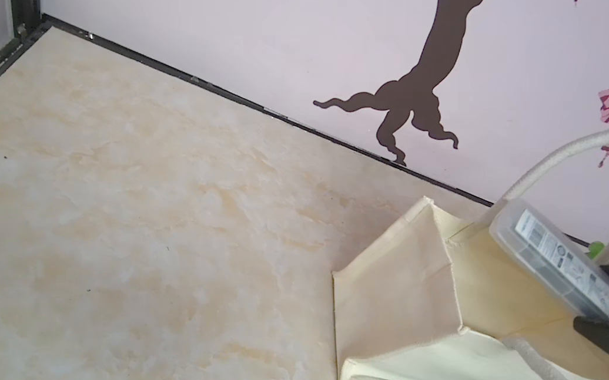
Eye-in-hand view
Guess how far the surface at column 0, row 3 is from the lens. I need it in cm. 47.6 centimeters
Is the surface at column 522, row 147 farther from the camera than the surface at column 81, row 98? yes
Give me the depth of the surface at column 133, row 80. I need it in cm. 52.4 centimeters
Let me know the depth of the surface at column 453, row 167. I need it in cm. 74.7 centimeters
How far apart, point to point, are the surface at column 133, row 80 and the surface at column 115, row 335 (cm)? 34.3 centimeters
